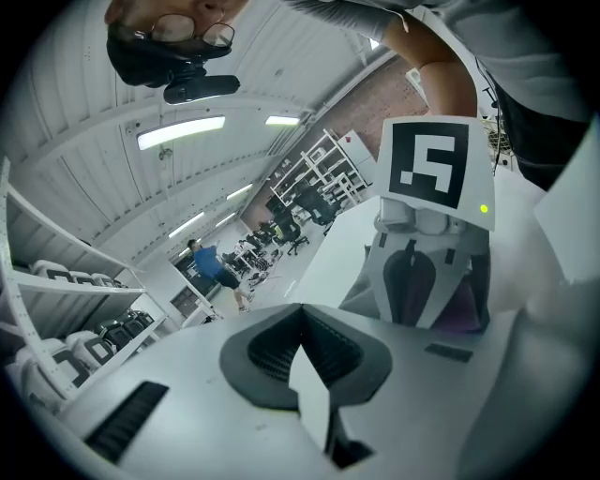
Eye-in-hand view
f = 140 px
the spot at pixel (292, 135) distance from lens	3.71 m.
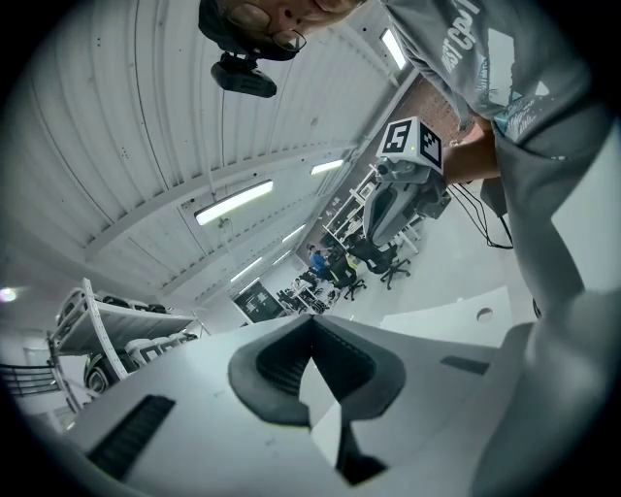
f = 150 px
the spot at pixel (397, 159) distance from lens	0.18 m.
